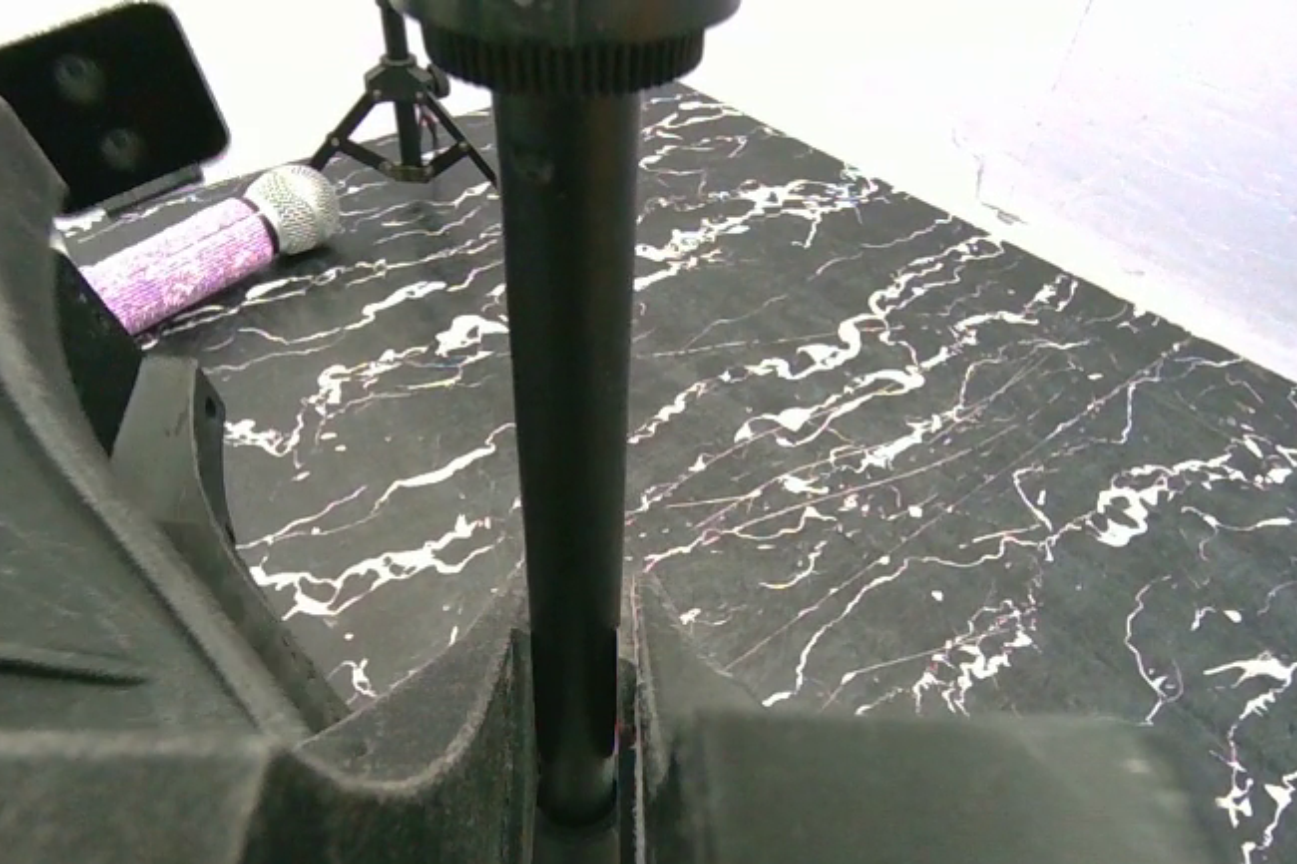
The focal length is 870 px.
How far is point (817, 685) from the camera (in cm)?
33.2
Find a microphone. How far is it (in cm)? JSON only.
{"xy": [206, 254], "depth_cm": 48.2}
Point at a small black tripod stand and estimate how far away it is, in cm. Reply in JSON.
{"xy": [406, 84], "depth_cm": 53.9}
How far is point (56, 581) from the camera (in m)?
0.107
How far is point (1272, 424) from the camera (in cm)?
45.4
